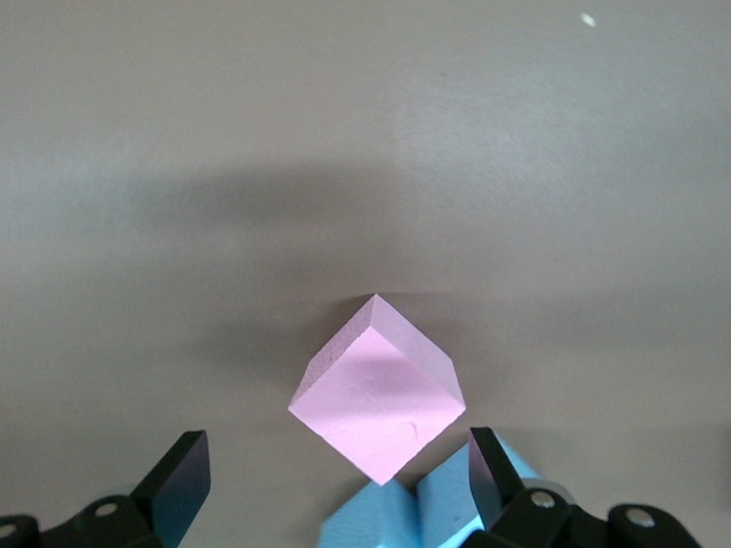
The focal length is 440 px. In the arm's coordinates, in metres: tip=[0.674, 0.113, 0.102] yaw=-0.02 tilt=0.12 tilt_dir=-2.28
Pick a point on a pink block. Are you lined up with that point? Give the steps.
Pink block: pixel (379, 393)
Spot straight below the gripper: (352, 380)
Error right in the image ~ 0.013 m
Error up in the image ~ -0.007 m
Image right, in the arm's axes = (cos(yaw), sin(yaw)) = (cos(-0.02), sin(-0.02)) = (1.000, -0.020)
Image up, in the arm's axes = (-sin(yaw), cos(yaw)) = (0.020, 1.000)
Move = error right * image right + error up * image up = 0.013 * (1.000, -0.020) + (-0.007) * (0.020, 1.000) = (0.013, -0.007) m
Goal = tip + move = (0.674, 0.113) + (0.013, -0.007) = (0.687, 0.106) m
Distance to move = sqrt(0.013**2 + (-0.007)**2) = 0.015 m
Lined up (within 0.02 m)? 0.015 < 0.02, so yes
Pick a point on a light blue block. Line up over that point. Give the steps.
Light blue block: pixel (379, 518)
Spot straight below the gripper: (352, 380)
Error right in the image ~ 0.012 m
Error up in the image ~ -0.096 m
Image right, in the arm's axes = (cos(yaw), sin(yaw)) = (cos(-0.02), sin(-0.02)) = (1.000, -0.020)
Image up, in the arm's axes = (-sin(yaw), cos(yaw)) = (0.020, 1.000)
Move = error right * image right + error up * image up = 0.012 * (1.000, -0.020) + (-0.096) * (0.020, 1.000) = (0.010, -0.096) m
Goal = tip + move = (0.674, 0.113) + (0.010, -0.096) = (0.684, 0.017) m
Distance to move = sqrt(0.010**2 + (-0.096)**2) = 0.097 m
Lined up before moving (within 0.02 m)? 0.097 >= 0.02, so no
